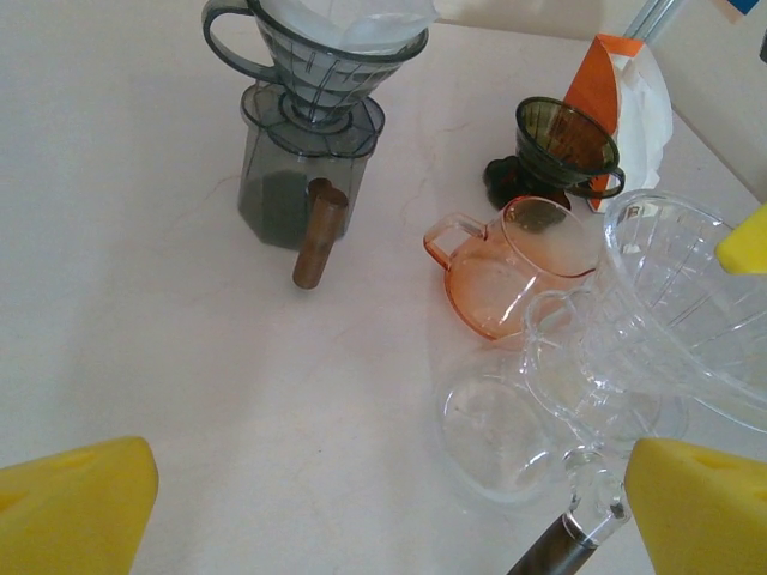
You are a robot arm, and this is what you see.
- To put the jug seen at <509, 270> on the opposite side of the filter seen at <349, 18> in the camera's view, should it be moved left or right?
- Left
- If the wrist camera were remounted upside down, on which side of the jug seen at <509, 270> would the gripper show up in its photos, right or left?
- Right
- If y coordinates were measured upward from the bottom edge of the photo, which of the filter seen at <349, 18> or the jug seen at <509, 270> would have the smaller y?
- The jug
